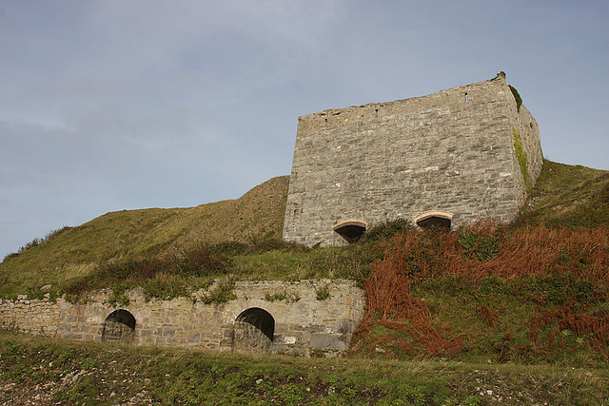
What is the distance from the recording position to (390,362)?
9586 millimetres

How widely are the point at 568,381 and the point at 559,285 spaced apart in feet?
16.0

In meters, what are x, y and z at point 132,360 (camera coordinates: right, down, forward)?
(-3.83, 3.52, 10.23)

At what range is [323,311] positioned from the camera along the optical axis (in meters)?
12.1

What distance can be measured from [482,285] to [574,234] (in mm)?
3365

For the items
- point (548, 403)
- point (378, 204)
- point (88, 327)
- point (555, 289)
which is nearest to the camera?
point (548, 403)

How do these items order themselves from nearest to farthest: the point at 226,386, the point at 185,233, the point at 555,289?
the point at 226,386 → the point at 555,289 → the point at 185,233

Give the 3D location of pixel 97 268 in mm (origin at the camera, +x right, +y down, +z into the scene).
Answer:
(-7831, 2484, 17375)

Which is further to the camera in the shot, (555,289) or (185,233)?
(185,233)

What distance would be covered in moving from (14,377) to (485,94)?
18956 millimetres

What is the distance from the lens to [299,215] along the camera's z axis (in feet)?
71.7

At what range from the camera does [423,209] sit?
1894cm

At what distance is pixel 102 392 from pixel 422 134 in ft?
52.2

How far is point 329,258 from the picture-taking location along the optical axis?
50.4 ft

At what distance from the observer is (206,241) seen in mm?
25359

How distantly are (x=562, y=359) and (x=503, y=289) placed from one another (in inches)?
108

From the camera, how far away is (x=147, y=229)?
32.4m

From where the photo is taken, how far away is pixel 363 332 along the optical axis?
12.0 metres

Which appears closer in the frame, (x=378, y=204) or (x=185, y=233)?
(x=378, y=204)

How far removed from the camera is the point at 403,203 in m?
19.5

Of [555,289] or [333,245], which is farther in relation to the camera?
[333,245]

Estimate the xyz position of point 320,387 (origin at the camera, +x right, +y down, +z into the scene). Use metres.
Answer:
(0.28, 3.34, 8.31)

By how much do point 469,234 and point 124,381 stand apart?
10.8 m
